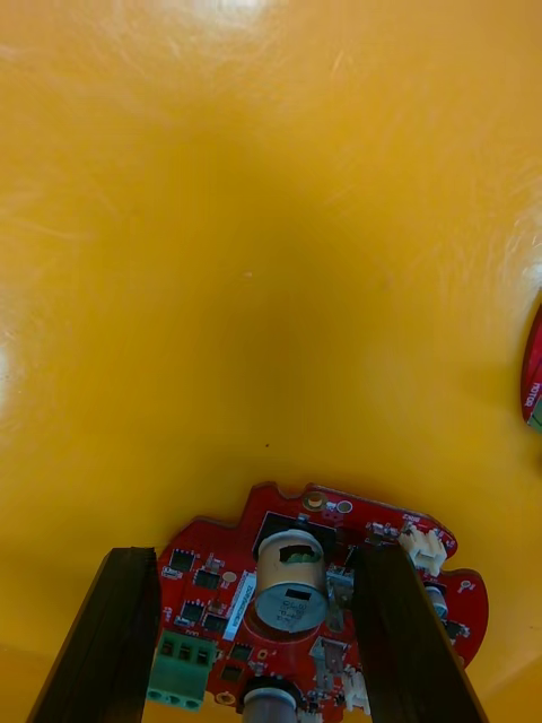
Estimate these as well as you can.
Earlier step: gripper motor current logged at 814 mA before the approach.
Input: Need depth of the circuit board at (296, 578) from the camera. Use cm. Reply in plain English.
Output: 9.5cm or so.
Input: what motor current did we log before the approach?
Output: 814 mA
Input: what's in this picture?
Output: A shiny yellow-orange surface with a red circuit board carrying cylindrical parts and connectors between two dark gripper fingers at the bottom, and part of another red item cut off at the right edge.
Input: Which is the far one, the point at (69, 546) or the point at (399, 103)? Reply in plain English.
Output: the point at (69, 546)
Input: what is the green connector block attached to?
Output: It's on the red circuit board, near the left gripper finger.
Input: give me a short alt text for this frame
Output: Wrist camera view of a red circuit board near dark gripper fingers on a yellow-orange surface.
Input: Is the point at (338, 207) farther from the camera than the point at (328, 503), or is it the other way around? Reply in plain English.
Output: The farther one is the point at (328, 503).
